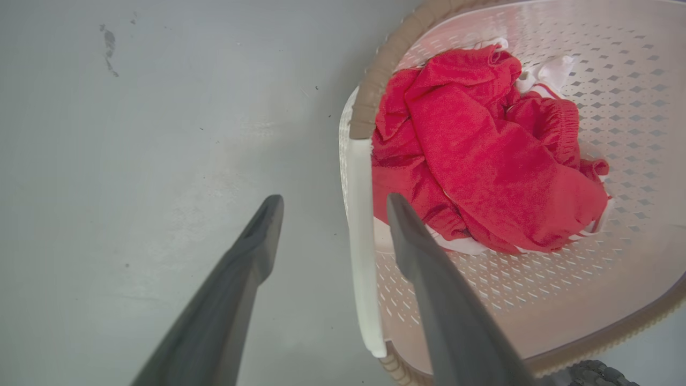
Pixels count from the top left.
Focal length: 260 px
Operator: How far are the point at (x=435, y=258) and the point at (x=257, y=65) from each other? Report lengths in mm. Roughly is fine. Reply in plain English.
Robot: Just about 237 mm.
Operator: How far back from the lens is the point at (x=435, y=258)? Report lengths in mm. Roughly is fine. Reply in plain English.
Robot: The point at (x=435, y=258) sits about 72 mm away.
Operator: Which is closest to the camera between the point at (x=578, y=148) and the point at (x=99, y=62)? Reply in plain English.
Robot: It looks like the point at (x=99, y=62) is nearer.
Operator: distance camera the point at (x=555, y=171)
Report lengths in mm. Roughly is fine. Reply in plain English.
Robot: Somewhere near 227 mm.
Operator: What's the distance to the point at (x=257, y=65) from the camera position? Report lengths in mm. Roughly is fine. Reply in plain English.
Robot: Roughly 241 mm from the viewpoint.
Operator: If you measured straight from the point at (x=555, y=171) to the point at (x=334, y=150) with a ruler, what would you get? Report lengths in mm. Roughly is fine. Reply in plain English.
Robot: approx 204 mm
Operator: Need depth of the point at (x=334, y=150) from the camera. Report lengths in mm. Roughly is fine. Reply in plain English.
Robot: Somewhere near 271 mm.
